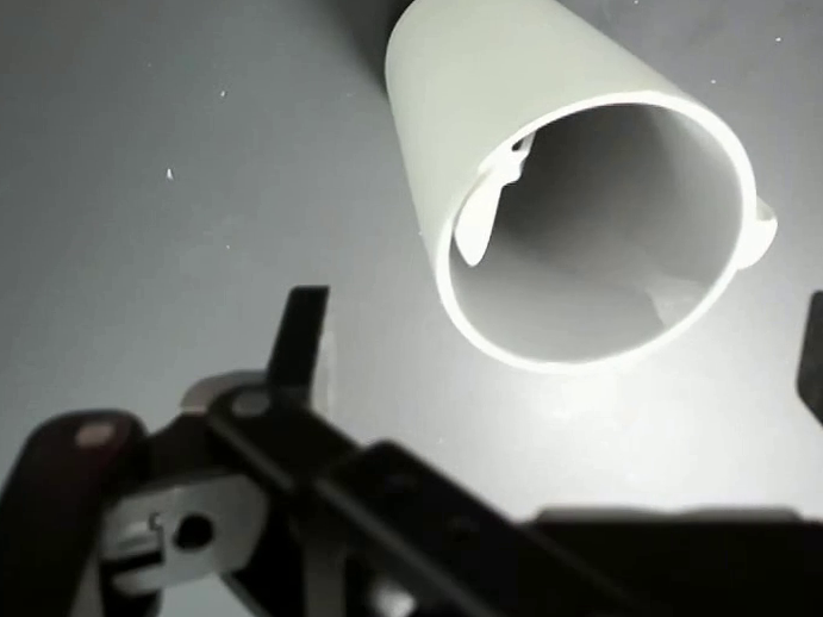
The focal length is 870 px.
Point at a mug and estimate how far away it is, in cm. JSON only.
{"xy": [597, 218], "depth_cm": 28.3}
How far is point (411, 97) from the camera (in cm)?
26.5
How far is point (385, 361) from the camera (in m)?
0.396
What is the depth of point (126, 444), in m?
0.105
